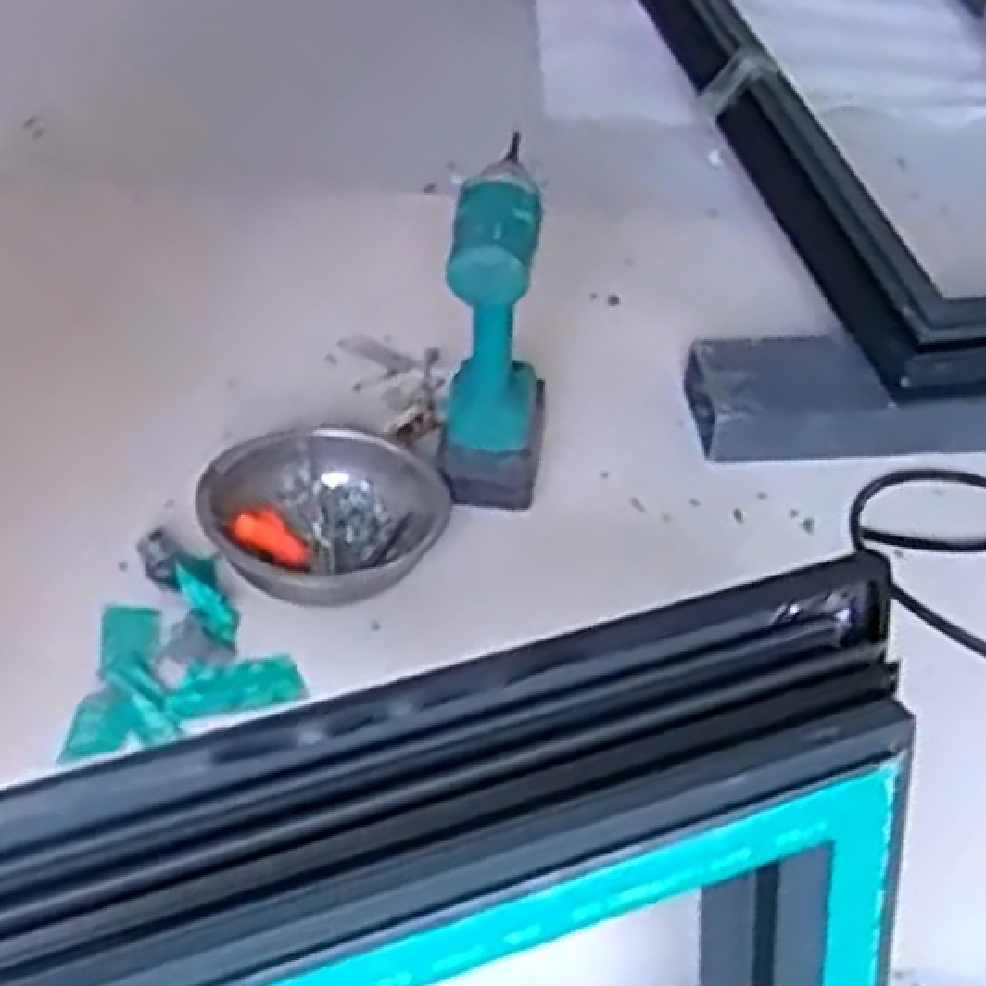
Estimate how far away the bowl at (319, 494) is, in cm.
104.2
